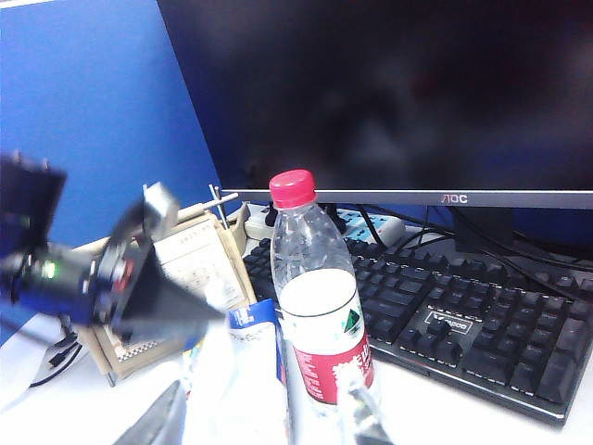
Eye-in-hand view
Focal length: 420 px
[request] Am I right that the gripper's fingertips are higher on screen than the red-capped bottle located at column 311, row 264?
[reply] No.
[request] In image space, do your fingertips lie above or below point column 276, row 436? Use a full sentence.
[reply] The fingertips appear above point column 276, row 436 in the picture.
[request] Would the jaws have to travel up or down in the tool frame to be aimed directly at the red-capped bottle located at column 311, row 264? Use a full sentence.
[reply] To aim directly at the red-capped bottle located at column 311, row 264, the end effector must shift, in its own frame, down.
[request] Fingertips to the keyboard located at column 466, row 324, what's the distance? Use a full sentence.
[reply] The straight-line distance between the gripper tips and the keyboard located at column 466, row 324 is 34.5 cm.
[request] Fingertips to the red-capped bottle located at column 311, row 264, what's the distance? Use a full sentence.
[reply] The straight-line distance between the gripper tips and the red-capped bottle located at column 311, row 264 is 20.9 cm.
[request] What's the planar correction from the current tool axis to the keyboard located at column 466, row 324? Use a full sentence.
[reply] The alignment correction needed for the keyboard located at column 466, row 324 in the gripper's frame is 15.8 cm to the right and 20.6 cm down.
